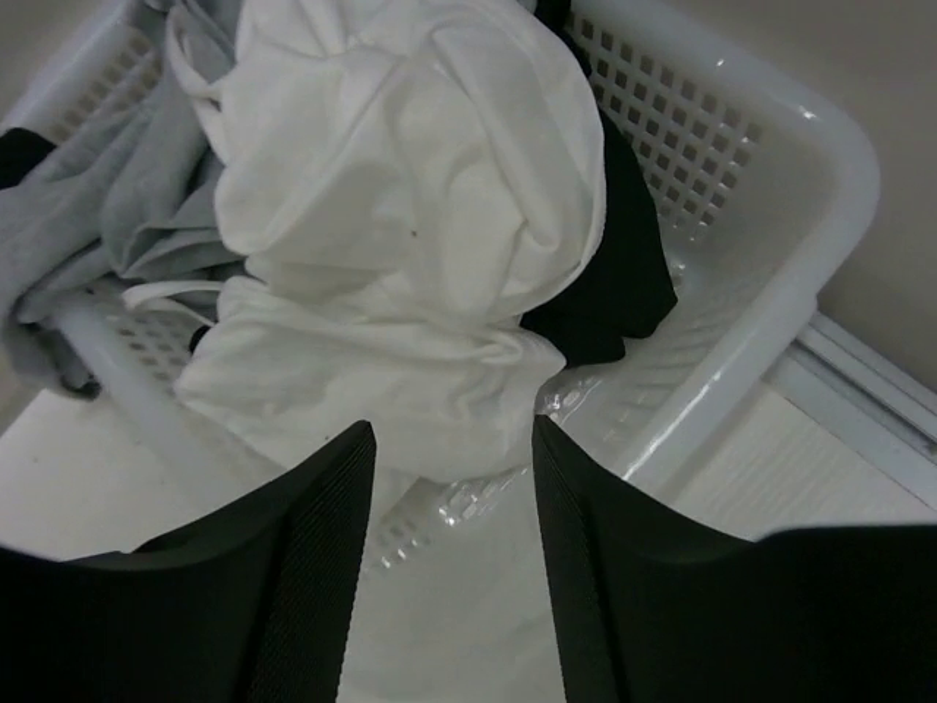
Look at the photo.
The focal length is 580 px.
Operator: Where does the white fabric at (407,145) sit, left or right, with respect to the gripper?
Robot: left
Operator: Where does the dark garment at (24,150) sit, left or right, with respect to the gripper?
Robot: left
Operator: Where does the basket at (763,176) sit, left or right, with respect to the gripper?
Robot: right
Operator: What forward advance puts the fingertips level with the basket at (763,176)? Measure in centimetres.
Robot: approx. 11.8 cm
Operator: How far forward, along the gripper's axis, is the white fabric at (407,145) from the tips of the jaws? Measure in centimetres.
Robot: approx. 8.8 cm
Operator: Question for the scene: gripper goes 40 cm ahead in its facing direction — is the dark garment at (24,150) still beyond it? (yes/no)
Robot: no
